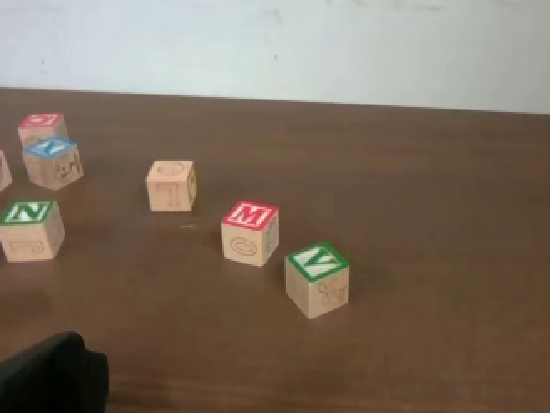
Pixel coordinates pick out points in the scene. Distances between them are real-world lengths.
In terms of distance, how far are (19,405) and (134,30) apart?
1.933ft

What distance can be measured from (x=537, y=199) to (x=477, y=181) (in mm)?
55

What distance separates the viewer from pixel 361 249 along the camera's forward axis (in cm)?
39.7

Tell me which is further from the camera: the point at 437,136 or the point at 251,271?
the point at 437,136

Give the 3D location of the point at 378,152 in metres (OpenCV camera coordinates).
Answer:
(0.102, -0.052, 0.522)

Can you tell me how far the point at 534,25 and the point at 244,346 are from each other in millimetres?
451

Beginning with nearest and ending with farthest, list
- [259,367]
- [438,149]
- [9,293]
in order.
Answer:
[259,367], [9,293], [438,149]

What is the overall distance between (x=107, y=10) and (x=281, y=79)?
19.9 cm

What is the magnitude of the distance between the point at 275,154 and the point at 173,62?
0.192 metres

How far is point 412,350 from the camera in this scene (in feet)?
1.039

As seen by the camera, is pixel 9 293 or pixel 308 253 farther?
pixel 9 293

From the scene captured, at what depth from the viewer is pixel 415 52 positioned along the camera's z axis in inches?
22.60

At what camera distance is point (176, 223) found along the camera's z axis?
43.5 cm

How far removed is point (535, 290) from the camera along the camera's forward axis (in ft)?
1.158

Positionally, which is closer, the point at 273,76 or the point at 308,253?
the point at 308,253

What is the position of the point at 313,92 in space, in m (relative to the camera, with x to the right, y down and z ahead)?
(0.045, -0.132, 0.622)

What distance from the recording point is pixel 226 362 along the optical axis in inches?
12.56

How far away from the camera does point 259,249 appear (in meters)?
0.380

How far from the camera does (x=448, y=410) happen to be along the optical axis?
11.11 inches

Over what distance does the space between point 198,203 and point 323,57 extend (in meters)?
0.243

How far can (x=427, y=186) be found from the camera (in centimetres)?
46.9

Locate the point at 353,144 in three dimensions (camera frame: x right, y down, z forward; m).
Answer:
(0.079, -0.062, 0.537)

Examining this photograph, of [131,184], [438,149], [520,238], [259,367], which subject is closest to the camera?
[259,367]
